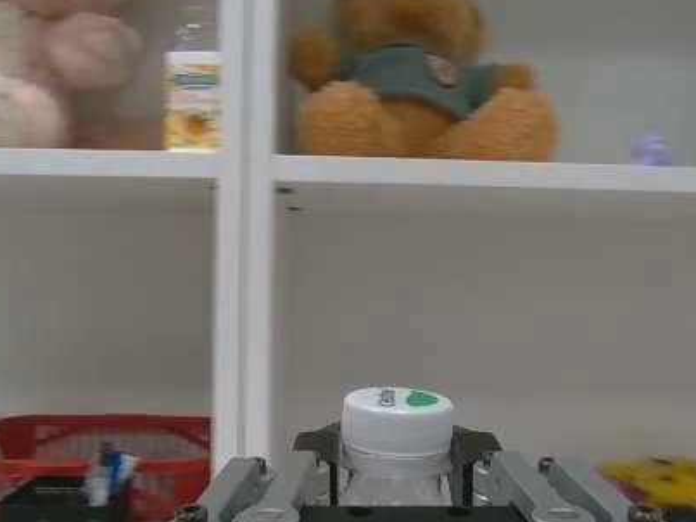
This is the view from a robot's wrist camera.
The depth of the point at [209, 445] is 67.6 centimeters.
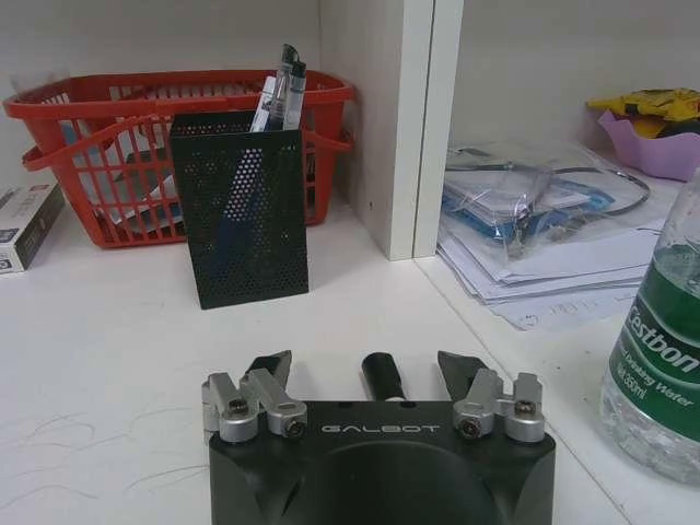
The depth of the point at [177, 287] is 29.7 centimeters.
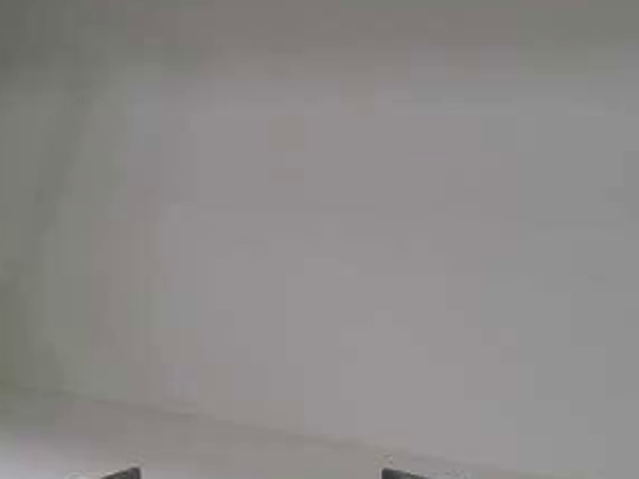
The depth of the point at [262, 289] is 38.9 centimeters.
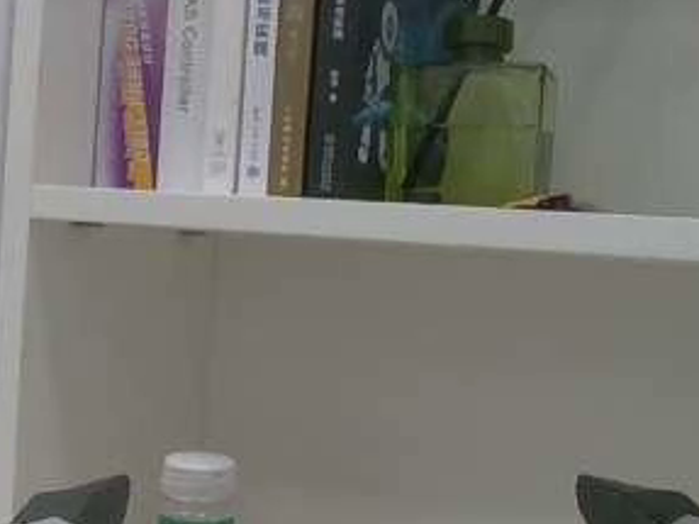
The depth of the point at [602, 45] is 65.7 centimeters.
